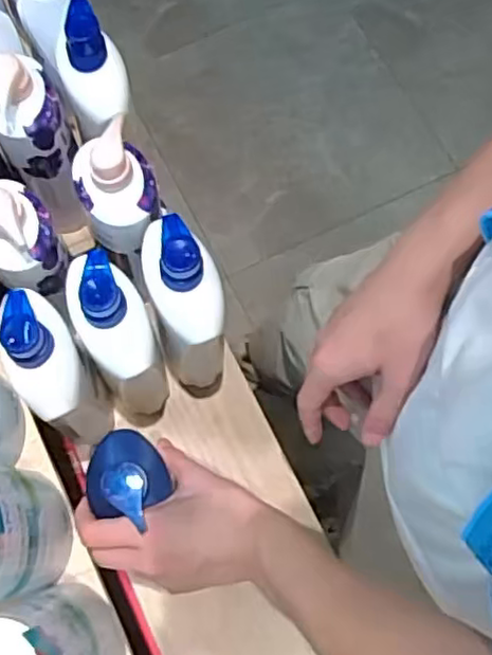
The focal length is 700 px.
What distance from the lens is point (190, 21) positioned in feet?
5.758

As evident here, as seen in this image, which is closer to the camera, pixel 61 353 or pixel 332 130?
pixel 61 353

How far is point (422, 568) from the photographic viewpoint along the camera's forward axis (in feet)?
1.749

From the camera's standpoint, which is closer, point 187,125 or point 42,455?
point 42,455

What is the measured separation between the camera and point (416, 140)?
5.769ft

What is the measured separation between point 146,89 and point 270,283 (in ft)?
1.872

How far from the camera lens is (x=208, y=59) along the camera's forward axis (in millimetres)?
1732

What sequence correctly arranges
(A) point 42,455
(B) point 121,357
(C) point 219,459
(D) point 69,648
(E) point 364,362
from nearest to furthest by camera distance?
(D) point 69,648 → (E) point 364,362 → (B) point 121,357 → (A) point 42,455 → (C) point 219,459

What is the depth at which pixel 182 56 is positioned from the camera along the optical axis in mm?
1724

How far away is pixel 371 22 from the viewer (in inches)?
71.39

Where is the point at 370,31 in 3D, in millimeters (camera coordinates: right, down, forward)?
(319, -764, 1807)

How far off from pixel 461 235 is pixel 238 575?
296 millimetres

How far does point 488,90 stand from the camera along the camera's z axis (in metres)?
1.793

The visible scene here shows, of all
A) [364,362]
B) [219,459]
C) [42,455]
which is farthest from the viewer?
[219,459]

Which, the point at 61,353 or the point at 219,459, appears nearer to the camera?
the point at 61,353

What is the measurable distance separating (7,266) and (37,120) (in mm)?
142

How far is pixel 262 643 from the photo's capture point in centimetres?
71.4

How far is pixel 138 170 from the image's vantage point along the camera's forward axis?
589mm

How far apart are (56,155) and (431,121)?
1.332 m

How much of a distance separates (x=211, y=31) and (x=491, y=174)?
58.43 inches

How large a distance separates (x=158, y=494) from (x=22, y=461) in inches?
5.38

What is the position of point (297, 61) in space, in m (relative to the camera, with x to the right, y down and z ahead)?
(0.129, -0.674, 1.766)

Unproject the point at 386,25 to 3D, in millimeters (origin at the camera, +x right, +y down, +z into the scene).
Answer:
(359, -778, 1811)
